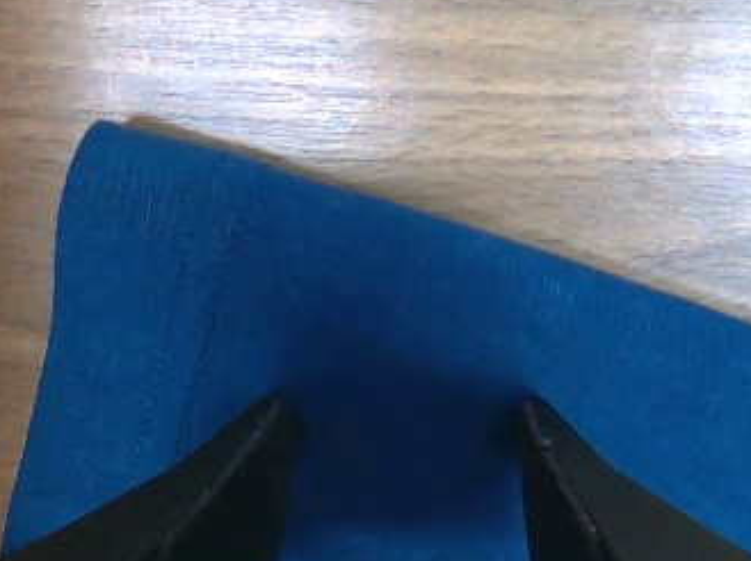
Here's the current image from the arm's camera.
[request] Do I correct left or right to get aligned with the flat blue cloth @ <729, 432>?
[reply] right
